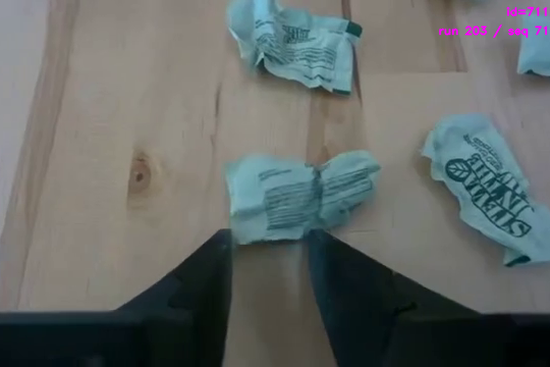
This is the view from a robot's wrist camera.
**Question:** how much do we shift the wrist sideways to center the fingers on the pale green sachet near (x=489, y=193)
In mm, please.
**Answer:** 73 mm right

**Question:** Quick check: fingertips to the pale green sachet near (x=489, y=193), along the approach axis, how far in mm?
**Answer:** 6 mm

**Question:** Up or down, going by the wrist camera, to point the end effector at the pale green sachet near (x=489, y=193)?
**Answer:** up

